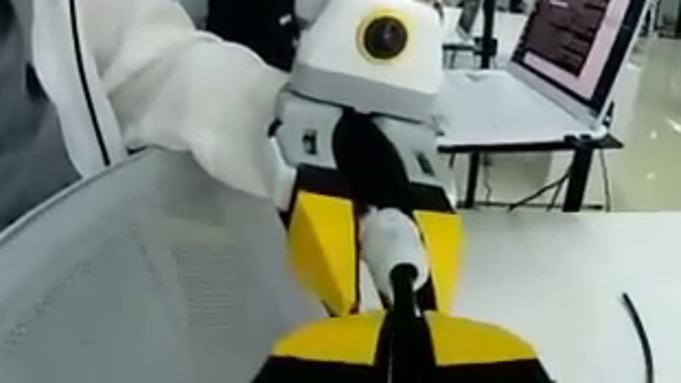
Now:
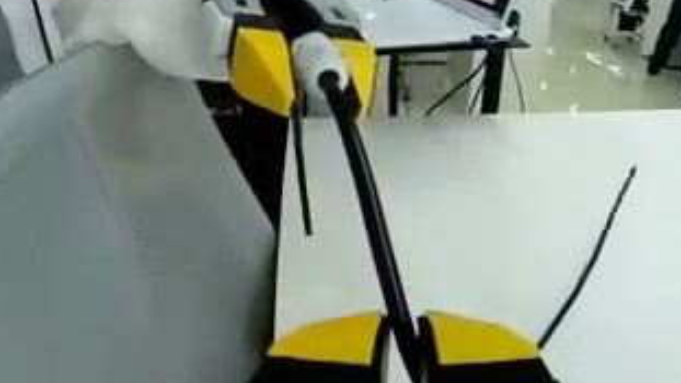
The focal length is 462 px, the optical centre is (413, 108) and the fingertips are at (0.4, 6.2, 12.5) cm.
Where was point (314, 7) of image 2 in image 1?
[397, 152]
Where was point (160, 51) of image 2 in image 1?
[224, 165]
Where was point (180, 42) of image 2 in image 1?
[246, 159]
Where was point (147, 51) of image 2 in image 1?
[210, 164]
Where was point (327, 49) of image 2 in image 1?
[404, 232]
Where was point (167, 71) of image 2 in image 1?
[231, 184]
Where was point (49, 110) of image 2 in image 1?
[99, 223]
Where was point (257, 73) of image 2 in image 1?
[312, 258]
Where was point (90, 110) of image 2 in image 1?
[147, 220]
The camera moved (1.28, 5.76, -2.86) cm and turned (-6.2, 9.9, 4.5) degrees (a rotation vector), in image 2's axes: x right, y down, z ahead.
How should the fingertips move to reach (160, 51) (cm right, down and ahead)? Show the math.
Same point in image 1: (224, 165)
Lens distortion: too large to triangulate
Estimated depth ≈ 28.9 cm
Right of the camera ≈ -17.8 cm
Down from the camera ≈ -4.1 cm
From the fingertips = (right, down, depth) - fingertips = (-17.8, -4.1, 28.9) - (0.4, 6.2, 12.5) = (-18.2, -10.3, 16.4) cm
Would closing now pinch that exact spot? no
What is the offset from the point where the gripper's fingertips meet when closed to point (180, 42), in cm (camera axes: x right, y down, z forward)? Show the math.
Same point in image 1: (246, 159)
Lens distortion: too large to triangulate
Estimated depth ≈ 29.3 cm
Right of the camera ≈ -16.3 cm
Down from the camera ≈ -4.7 cm
From the fingertips = (right, down, depth) - fingertips = (-16.3, -4.7, 29.3) - (0.4, 6.2, 12.5) = (-16.7, -10.9, 16.8) cm
Would closing now pinch that exact spot? no
